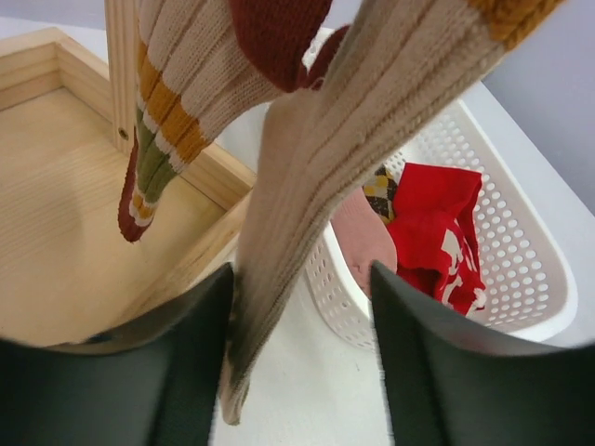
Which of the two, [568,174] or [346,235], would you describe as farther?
[568,174]

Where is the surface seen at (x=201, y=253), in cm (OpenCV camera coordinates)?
(-6.6, 1.9, 23.8)

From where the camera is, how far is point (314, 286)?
29.1 centimetres

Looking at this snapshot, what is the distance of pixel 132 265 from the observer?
10.39 inches

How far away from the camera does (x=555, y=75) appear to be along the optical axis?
2.106ft

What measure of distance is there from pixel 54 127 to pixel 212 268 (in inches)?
7.48

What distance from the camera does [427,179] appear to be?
38.2 centimetres

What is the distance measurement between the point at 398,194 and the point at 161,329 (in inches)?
12.70

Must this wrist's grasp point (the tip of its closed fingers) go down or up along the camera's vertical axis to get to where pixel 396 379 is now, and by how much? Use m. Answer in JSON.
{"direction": "down", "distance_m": 0.026}

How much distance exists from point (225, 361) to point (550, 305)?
0.943 ft

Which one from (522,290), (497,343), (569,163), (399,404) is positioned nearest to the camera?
(497,343)

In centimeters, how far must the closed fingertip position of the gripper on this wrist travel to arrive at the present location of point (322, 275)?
12.3

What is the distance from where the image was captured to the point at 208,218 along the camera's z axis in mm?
308

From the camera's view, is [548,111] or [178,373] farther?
[548,111]

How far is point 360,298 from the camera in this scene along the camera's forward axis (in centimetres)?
22.0

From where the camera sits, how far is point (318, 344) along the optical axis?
0.287 meters

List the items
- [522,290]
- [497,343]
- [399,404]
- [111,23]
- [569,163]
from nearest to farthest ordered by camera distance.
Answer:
[497,343], [399,404], [111,23], [522,290], [569,163]

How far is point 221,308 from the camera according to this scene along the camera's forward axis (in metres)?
0.122

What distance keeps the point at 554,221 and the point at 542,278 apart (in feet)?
0.814

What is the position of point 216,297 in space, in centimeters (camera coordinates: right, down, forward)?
(-2.8, 2.3, 11.6)

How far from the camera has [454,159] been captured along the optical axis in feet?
1.382

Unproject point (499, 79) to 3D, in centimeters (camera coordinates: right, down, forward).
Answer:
(39.8, -29.3, 72.7)

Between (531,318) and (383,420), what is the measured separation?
5.73 inches

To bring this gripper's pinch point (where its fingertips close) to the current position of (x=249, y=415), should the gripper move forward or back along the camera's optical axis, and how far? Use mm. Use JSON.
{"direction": "forward", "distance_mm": 92}

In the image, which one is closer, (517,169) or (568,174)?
(517,169)

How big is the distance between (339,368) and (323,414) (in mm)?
36

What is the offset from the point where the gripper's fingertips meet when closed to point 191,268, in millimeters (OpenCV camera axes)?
(-68, 9, 81)
